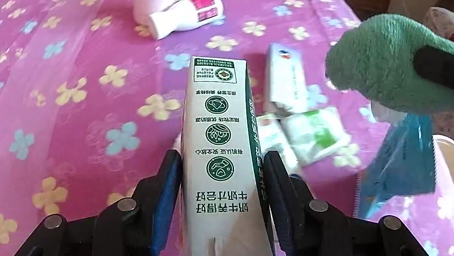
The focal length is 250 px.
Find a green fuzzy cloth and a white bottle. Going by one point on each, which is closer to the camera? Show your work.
Green fuzzy cloth: at (370, 61), depth: about 12.7 cm
White bottle: at (192, 13), depth: about 34.9 cm
Depths: 12.7 < 34.9
Answer: green fuzzy cloth
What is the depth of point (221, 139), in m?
0.116
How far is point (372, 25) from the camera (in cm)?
12.8
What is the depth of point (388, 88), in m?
0.128
